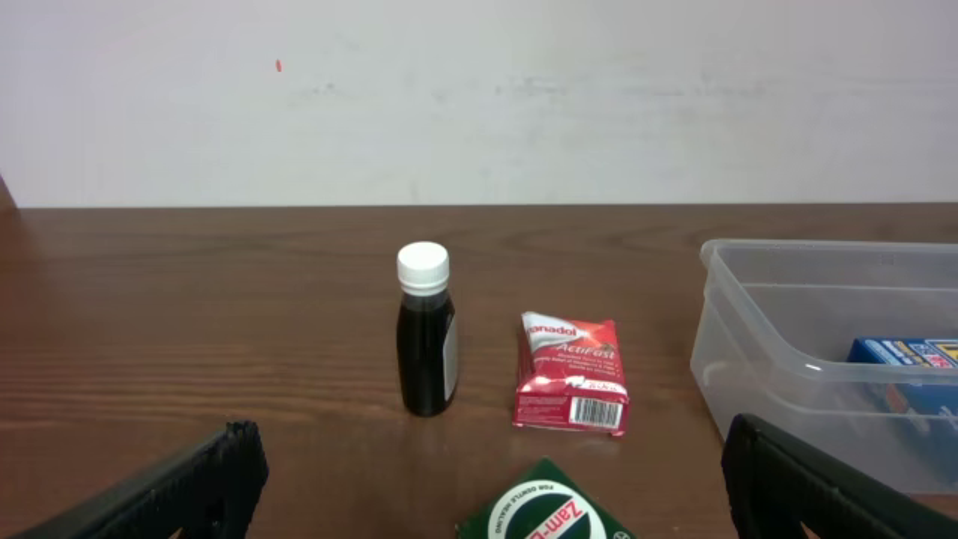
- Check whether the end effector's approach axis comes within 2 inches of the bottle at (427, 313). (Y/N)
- N
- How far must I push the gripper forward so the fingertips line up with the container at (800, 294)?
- 20.0 centimetres
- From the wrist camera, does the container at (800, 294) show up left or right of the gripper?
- right
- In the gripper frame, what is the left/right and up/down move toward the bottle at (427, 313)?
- left 3.1 centimetres, down 7.5 centimetres
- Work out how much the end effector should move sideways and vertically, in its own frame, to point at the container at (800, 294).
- right 20.3 centimetres, down 7.7 centimetres
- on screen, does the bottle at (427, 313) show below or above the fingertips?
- above
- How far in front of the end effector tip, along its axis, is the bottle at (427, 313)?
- 17.3 centimetres
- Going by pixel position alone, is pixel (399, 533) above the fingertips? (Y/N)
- N
